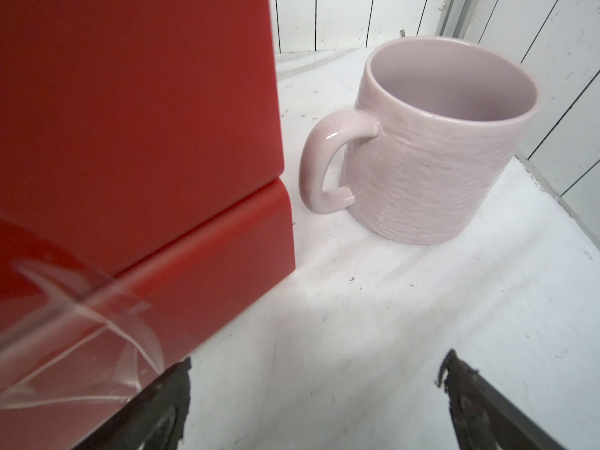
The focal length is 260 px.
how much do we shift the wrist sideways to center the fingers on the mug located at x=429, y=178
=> 61 millimeters to the right.
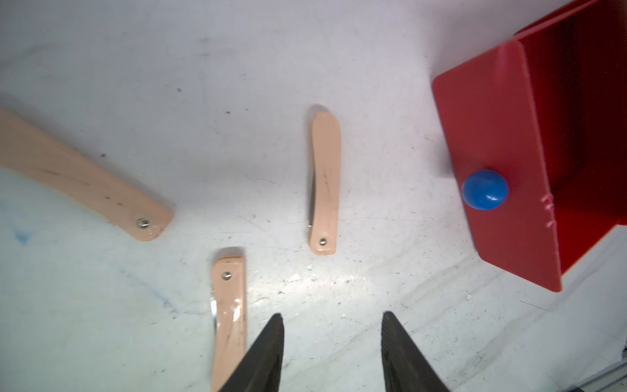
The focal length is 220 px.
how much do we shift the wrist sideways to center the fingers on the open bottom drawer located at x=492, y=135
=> 127 millimeters to the right.
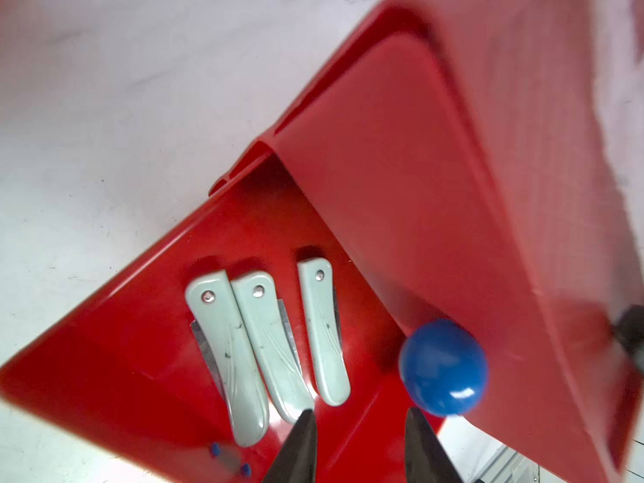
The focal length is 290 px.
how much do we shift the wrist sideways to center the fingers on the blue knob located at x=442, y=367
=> 31 millimeters to the right.
